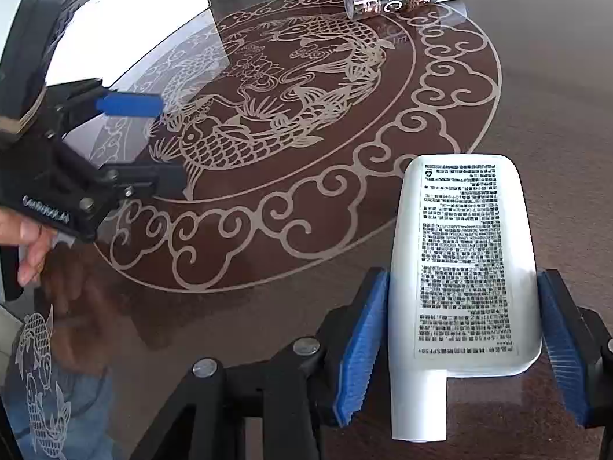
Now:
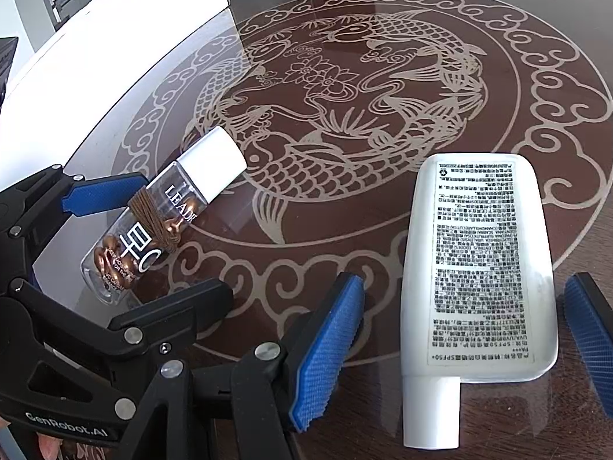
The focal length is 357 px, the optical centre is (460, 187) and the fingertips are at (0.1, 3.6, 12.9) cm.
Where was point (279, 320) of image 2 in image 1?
[175, 255]
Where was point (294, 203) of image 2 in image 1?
[207, 170]
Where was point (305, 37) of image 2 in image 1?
[256, 37]
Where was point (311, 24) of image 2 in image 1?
[265, 25]
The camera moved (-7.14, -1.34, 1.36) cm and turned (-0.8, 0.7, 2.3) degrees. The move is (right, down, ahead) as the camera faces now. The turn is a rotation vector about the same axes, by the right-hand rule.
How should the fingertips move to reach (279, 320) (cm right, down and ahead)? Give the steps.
In image 1: (175, 255)
Lens distortion: too large to triangulate
Depth by eye ≈ 11.8 cm
Right of the camera ≈ -7.0 cm
Down from the camera ≈ 5.1 cm
From the fingertips = (right, down, depth) - fingertips = (-7.0, 5.1, 11.8) - (0.1, 3.6, 12.9) = (-7.1, 1.5, -1.1) cm
Is that point where the fingertips would close? no
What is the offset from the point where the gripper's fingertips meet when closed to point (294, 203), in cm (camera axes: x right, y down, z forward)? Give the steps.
In image 1: (207, 170)
Lens distortion: too large to triangulate
Depth by eye ≈ 15.1 cm
Right of the camera ≈ -7.6 cm
Down from the camera ≈ 0.7 cm
From the fingertips = (right, down, depth) - fingertips = (-7.6, 0.7, 15.1) - (0.1, 3.6, 12.9) = (-7.7, -2.9, 2.2) cm
Is that point where the fingertips would close? no
